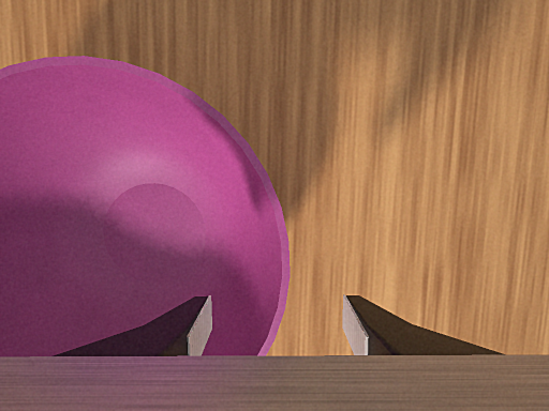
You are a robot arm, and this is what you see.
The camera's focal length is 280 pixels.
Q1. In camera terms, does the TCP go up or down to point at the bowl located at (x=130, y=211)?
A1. Up

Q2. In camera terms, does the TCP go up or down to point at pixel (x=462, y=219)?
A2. Up

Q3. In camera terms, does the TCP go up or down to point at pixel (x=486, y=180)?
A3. Up

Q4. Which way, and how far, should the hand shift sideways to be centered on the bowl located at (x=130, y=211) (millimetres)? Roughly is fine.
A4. Left by 86 millimetres

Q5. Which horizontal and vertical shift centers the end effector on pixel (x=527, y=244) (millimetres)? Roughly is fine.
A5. Right by 155 millimetres, then up by 7 millimetres

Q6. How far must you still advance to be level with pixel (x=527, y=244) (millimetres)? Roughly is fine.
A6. 72 millimetres

